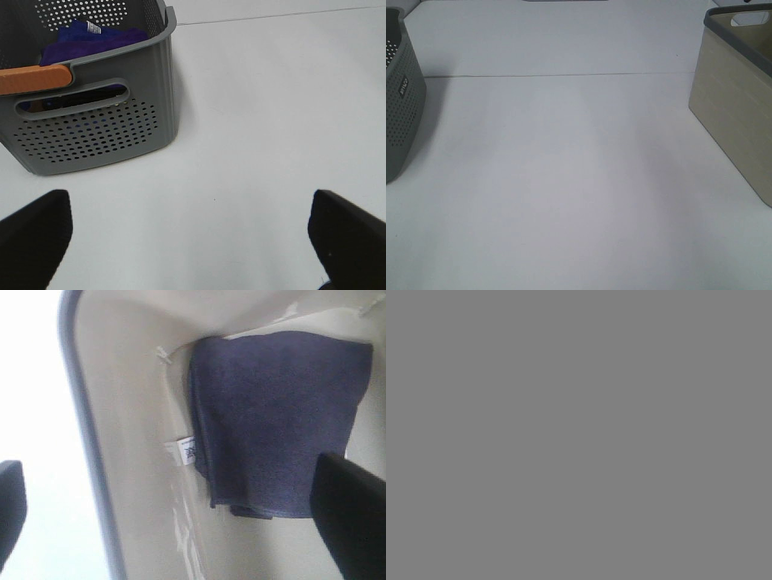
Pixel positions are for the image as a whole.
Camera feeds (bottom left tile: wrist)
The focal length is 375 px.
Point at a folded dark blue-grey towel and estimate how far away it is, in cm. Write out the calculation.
Pixel: (278, 418)
Opposite edges: (192, 425), (353, 425)
Size in pixels = 353 − 192 = 161 px
True size ≈ 14.2 cm
Depth = focal length × true size ÷ size in pixels = 375 × 14.2 ÷ 161 = 33.1 cm
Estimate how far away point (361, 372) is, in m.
0.341
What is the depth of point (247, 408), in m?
0.340
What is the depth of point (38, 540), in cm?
38.9
